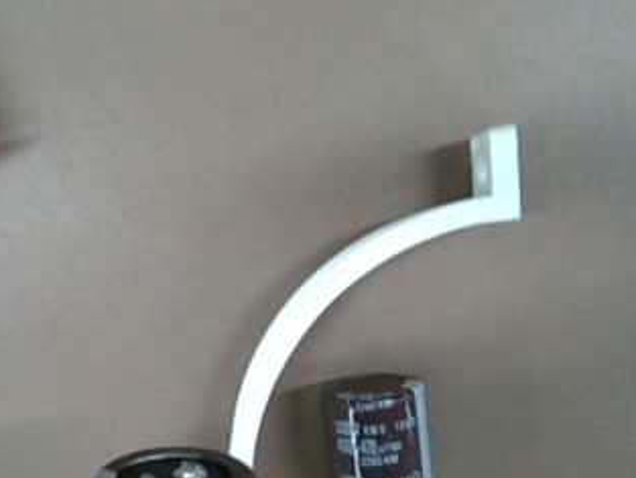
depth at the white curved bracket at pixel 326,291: 22.1 cm
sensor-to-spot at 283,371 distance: 24.6 cm
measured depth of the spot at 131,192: 23.9 cm
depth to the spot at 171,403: 24.4 cm
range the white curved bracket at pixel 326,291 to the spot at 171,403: 6.5 cm
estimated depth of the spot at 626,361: 25.3 cm
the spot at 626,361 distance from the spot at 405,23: 12.3 cm
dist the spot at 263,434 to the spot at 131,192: 8.7 cm
